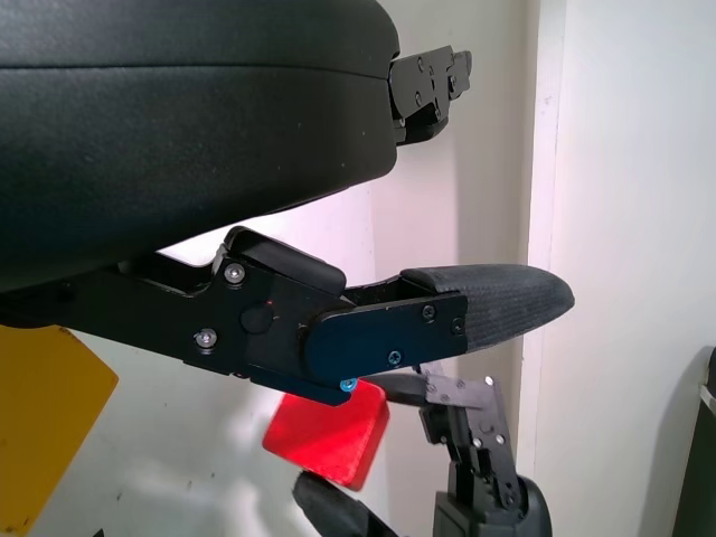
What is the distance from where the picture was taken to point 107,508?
0.695 ft
